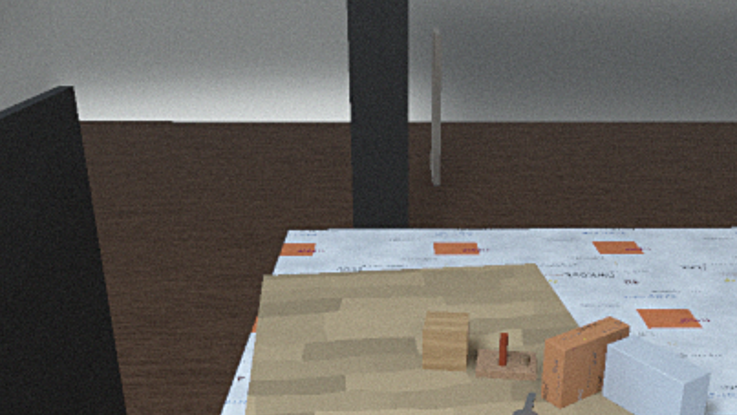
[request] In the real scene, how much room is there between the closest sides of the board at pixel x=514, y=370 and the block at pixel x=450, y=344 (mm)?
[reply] 10 mm
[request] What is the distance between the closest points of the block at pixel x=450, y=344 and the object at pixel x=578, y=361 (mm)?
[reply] 86 mm
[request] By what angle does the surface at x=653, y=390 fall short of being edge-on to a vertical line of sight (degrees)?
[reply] 0 degrees
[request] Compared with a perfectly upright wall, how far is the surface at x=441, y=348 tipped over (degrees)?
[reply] 0 degrees
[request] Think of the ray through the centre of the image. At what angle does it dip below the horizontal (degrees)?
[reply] 18 degrees
